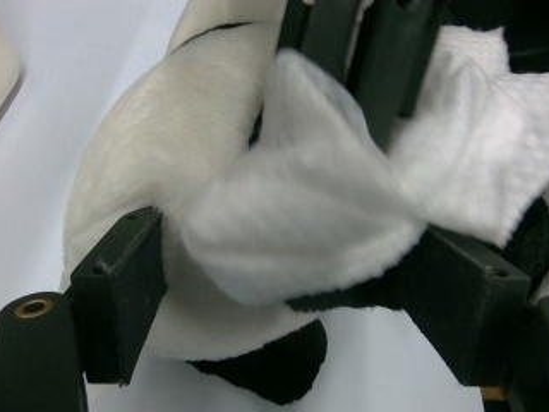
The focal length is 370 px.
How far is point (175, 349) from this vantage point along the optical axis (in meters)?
0.105

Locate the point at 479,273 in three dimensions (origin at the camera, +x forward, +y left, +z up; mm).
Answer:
(63, -33, -11)

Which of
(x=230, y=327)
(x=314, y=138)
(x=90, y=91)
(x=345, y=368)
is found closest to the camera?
(x=314, y=138)

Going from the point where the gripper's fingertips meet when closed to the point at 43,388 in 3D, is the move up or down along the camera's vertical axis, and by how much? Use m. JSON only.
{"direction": "down", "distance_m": 0.017}

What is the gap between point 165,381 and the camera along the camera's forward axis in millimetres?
194

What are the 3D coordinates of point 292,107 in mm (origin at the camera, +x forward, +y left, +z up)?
(69, -3, 18)

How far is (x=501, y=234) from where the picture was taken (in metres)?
0.077

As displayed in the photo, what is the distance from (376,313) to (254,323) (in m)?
0.124

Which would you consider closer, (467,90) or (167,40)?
(467,90)

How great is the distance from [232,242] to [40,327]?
36 millimetres

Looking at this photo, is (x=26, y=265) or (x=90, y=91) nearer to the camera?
(x=26, y=265)

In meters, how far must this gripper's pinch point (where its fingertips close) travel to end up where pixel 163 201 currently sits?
0.038

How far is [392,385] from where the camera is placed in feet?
0.647

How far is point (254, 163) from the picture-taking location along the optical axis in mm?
75

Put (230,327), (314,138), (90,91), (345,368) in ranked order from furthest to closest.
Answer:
1. (90,91)
2. (345,368)
3. (230,327)
4. (314,138)

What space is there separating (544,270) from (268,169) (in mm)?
346

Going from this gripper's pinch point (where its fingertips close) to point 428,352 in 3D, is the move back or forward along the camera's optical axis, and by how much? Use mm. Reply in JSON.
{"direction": "forward", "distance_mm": 91}

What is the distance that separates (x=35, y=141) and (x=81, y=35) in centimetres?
11.7

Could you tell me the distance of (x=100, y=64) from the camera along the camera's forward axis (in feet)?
0.994

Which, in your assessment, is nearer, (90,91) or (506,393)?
(506,393)

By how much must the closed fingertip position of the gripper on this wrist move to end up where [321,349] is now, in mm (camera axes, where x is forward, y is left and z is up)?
(85, -24, -68)

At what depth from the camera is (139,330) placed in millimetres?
76

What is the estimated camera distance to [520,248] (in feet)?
1.162

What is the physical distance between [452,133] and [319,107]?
0.027 m

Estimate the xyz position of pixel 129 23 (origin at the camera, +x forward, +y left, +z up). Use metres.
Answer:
(0.326, 0.131, 0.165)

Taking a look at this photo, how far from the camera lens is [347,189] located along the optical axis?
6.9cm
